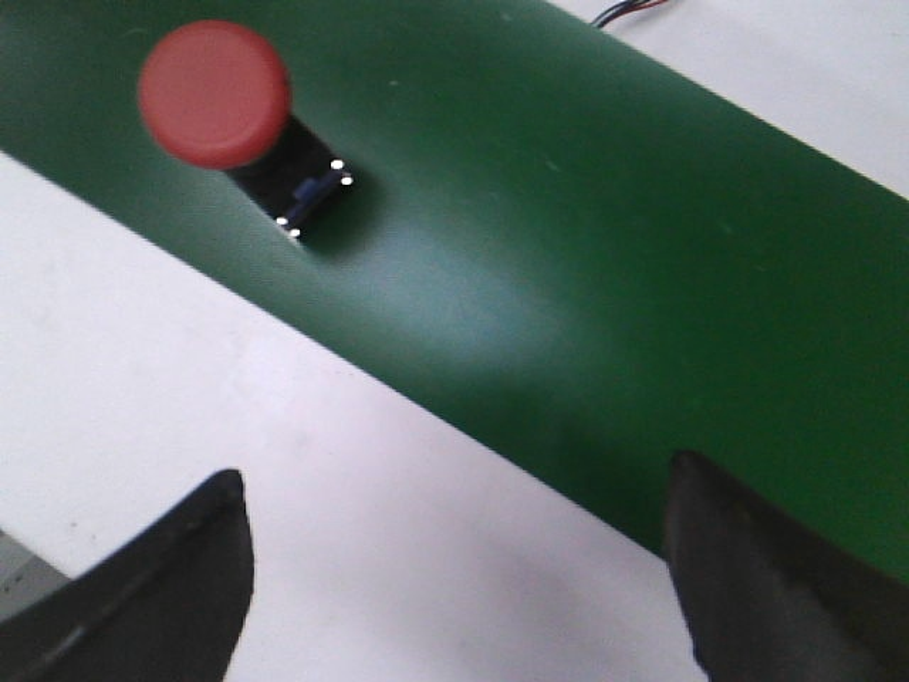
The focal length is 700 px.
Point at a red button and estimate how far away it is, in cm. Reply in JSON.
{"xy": [213, 81], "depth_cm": 15.1}
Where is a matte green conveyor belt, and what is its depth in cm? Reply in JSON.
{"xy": [598, 266], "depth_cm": 24.5}
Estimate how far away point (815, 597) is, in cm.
7.2
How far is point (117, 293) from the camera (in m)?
0.321
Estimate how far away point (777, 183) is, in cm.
24.5
